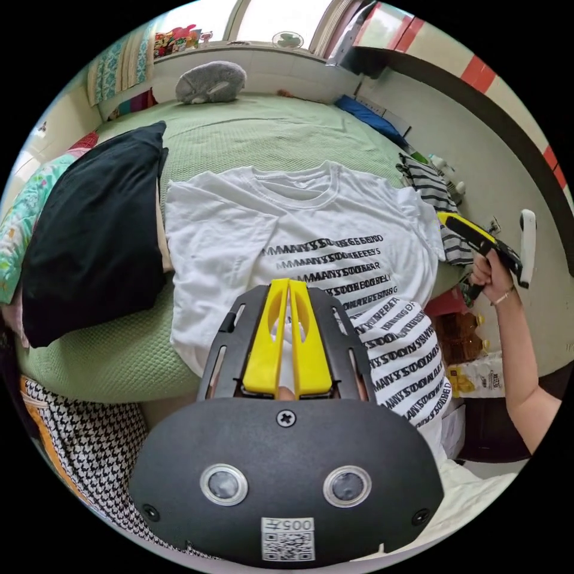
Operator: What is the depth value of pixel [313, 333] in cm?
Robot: 8.3 cm
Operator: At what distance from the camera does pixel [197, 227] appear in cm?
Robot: 23.1 cm
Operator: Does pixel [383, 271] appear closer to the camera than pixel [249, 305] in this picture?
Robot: no
